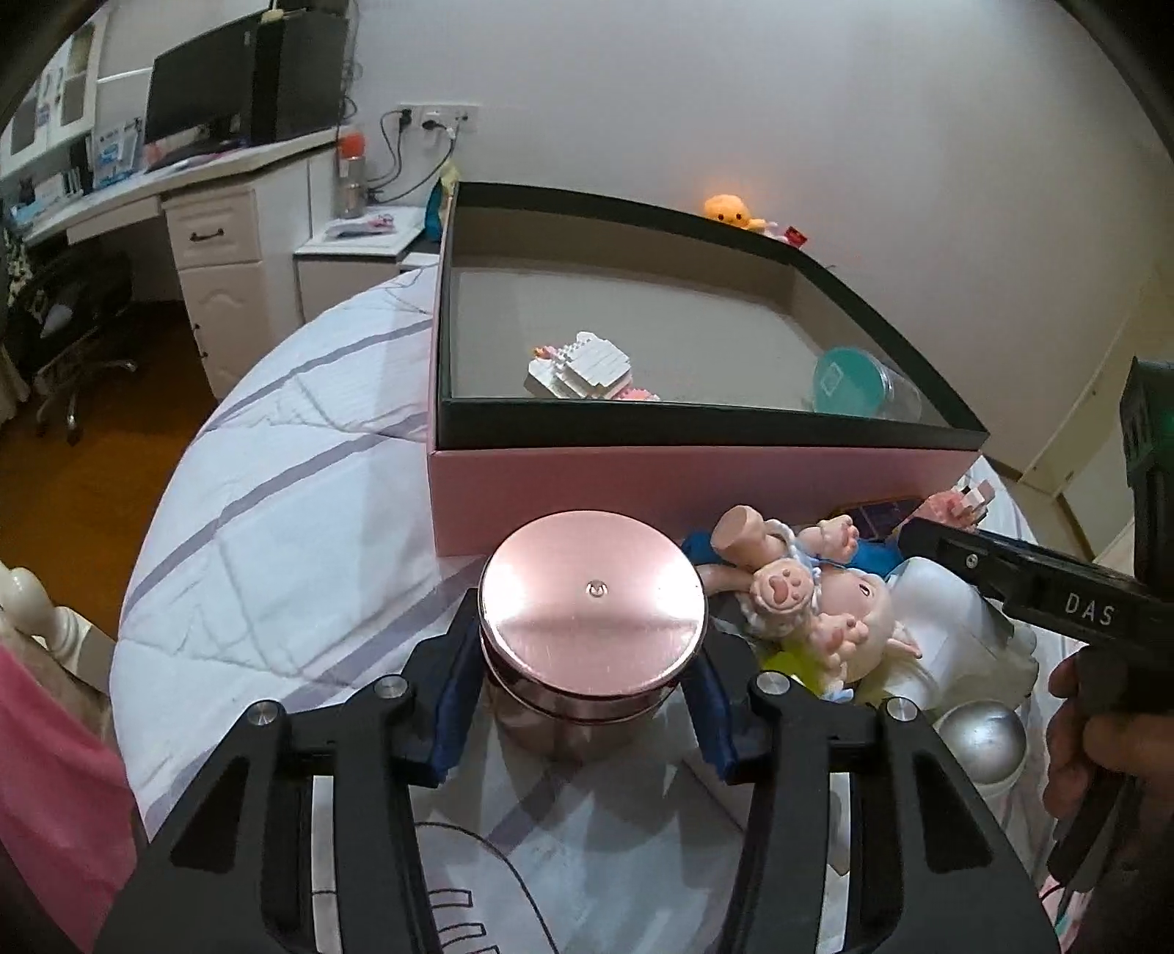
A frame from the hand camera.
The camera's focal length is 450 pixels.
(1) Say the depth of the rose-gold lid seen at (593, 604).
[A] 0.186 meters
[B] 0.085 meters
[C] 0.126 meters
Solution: B
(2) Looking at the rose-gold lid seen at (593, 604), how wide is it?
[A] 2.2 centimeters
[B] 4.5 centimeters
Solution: B
